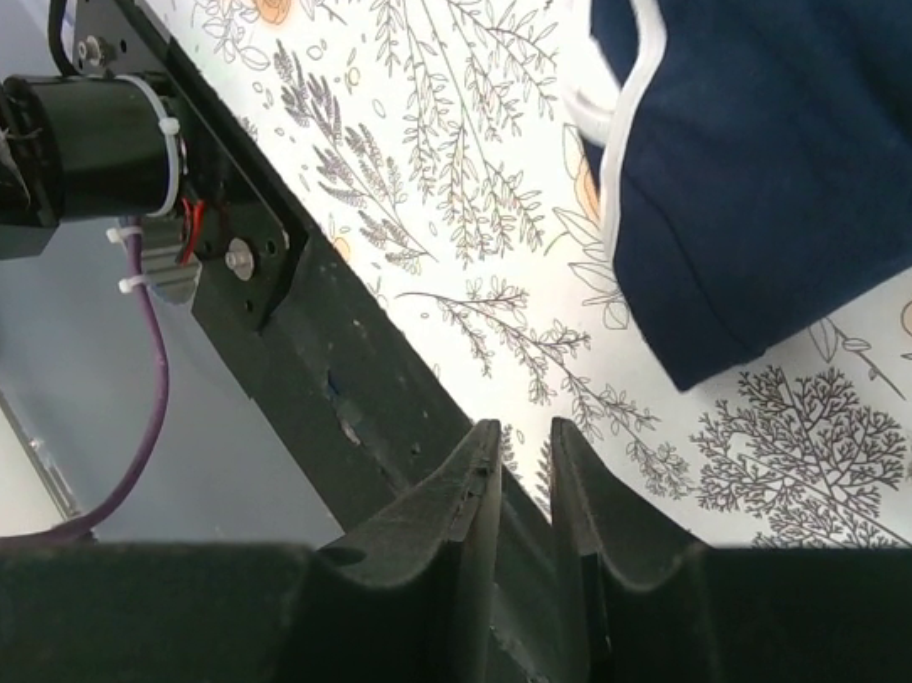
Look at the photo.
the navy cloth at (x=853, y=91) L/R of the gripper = Right.
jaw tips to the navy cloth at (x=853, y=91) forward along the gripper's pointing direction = 4 centimeters.
